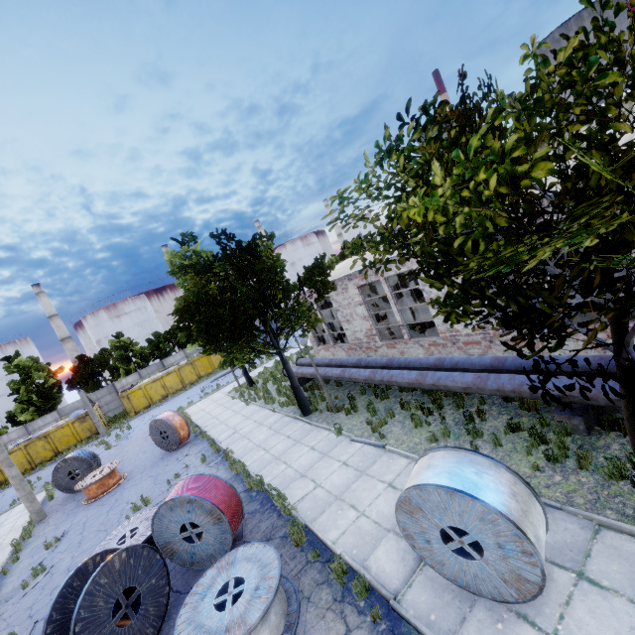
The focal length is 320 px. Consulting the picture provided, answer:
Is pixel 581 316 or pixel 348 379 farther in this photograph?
pixel 348 379

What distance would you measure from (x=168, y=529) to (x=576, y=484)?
359 inches

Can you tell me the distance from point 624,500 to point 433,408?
506 cm

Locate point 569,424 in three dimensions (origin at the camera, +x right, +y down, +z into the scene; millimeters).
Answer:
(5644, 2394, 7125)

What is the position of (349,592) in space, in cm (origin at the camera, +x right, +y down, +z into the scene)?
(60, 512, 590)

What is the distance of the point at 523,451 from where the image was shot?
7.29m

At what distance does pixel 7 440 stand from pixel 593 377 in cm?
4786

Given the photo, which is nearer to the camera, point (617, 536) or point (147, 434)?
point (617, 536)

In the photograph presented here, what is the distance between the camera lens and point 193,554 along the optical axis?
7.99 meters

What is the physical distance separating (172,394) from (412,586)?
33.7m

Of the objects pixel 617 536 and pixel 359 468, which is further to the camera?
pixel 359 468

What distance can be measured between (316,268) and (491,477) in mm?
11089

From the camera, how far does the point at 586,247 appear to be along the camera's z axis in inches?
105

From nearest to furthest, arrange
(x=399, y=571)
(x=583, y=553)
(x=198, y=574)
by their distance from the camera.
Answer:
(x=583, y=553) → (x=399, y=571) → (x=198, y=574)

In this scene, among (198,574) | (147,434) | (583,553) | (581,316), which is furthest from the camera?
(147,434)

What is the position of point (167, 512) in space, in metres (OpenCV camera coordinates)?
(-3.71, 4.81, 7.84)

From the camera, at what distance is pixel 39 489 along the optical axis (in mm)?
21750

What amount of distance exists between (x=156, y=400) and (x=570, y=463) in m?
36.2

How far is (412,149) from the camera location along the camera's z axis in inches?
159

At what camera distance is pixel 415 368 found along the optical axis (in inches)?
461

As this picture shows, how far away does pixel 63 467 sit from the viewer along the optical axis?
17.4 metres

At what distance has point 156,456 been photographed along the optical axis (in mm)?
17844

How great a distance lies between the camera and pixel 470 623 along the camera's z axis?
4.70m
